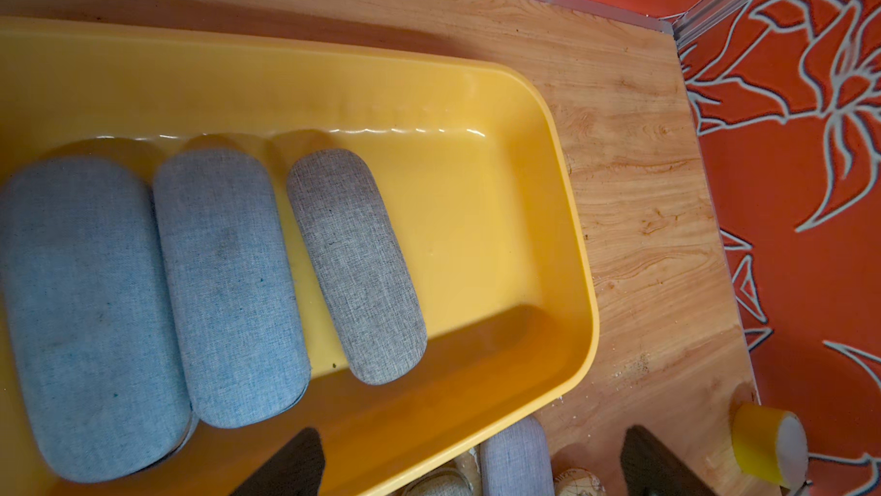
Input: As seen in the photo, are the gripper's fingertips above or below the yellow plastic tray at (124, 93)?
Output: below
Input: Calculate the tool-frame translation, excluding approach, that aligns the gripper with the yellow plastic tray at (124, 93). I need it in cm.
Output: 18.9 centimeters to the left, 8.4 centimeters up
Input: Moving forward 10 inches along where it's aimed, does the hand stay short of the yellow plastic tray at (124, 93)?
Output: nope
